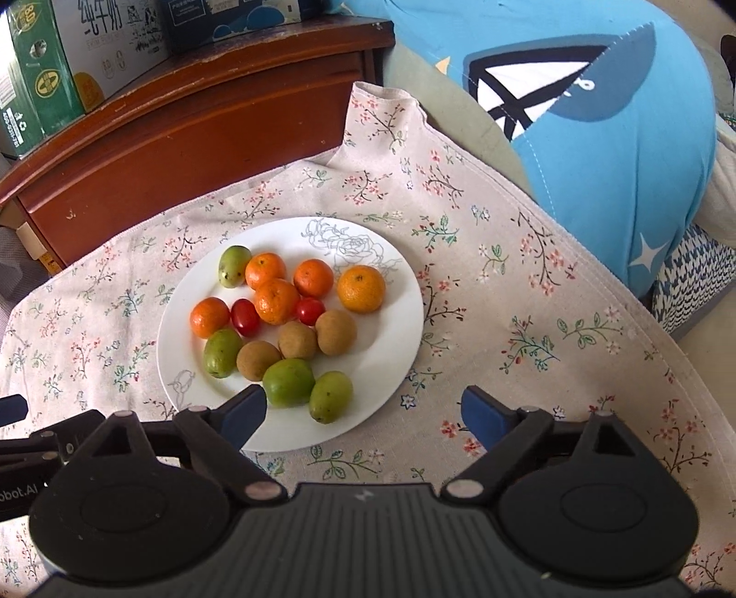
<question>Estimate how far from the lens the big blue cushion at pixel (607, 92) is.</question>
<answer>It's 4 in away.</answer>
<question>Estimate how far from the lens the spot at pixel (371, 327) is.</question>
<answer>It's 9 in away.</answer>
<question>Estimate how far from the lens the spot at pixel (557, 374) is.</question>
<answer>It's 8 in away.</answer>
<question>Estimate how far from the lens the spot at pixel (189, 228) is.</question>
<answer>It's 13 in away.</answer>
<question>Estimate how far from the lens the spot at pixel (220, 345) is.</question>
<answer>It's 8 in away.</answer>
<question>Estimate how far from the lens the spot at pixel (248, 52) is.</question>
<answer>It's 9 in away.</answer>
